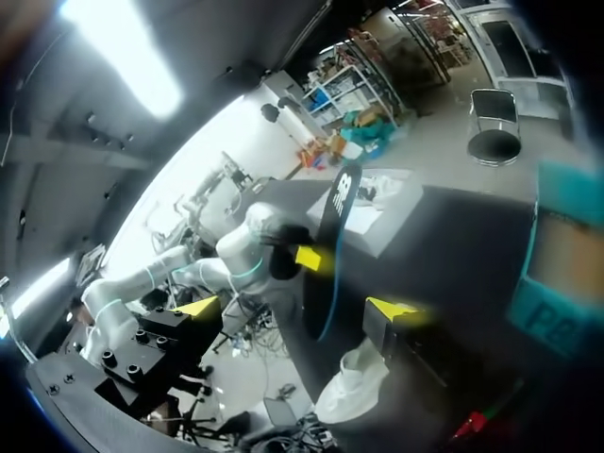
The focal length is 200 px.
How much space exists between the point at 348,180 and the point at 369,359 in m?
0.289

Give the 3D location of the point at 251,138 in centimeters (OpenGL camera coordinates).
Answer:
(-107.7, 219.4, -442.3)

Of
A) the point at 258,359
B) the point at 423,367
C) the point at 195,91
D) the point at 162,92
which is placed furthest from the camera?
the point at 195,91

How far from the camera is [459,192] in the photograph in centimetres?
44.5

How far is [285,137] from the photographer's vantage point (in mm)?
4691

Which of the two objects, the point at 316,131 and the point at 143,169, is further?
the point at 316,131

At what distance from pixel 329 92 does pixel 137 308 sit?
19.240 ft

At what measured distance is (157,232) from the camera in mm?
1645

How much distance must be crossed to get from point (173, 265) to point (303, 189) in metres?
1.029

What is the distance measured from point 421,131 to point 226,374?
13.411ft

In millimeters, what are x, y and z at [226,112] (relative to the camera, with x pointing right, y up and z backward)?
(-1682, 2792, -4022)

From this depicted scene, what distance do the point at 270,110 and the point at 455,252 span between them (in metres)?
4.810

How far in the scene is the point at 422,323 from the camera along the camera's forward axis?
0.066m

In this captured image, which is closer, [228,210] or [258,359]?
[258,359]

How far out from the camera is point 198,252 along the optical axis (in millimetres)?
3842

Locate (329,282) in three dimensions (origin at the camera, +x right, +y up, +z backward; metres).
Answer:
(0.043, -0.068, -0.242)

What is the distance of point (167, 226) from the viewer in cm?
178.1

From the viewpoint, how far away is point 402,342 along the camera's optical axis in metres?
0.063

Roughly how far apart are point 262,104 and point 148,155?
306.1 centimetres

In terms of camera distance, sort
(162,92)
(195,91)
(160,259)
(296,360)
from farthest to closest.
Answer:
1. (195,91)
2. (162,92)
3. (160,259)
4. (296,360)

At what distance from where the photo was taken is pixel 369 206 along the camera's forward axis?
730 mm

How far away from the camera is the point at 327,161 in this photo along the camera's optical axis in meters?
3.936

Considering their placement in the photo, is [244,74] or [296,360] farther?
[244,74]
